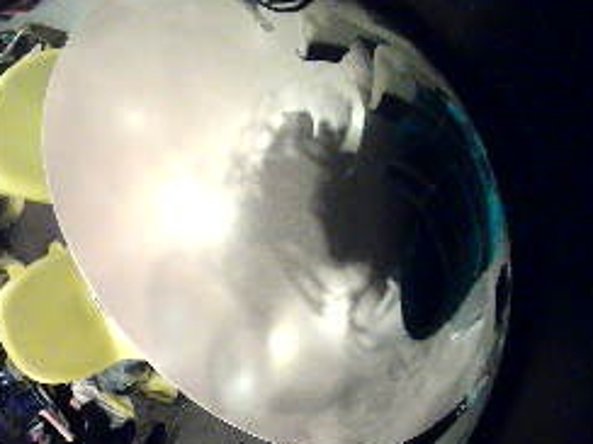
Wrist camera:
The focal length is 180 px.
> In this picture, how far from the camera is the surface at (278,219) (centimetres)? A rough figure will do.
10 cm
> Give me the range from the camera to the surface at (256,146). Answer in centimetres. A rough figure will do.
10 cm
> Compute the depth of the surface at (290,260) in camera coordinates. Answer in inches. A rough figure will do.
4 in
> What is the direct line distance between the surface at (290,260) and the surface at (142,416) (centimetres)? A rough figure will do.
134 cm
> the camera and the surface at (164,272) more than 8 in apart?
no
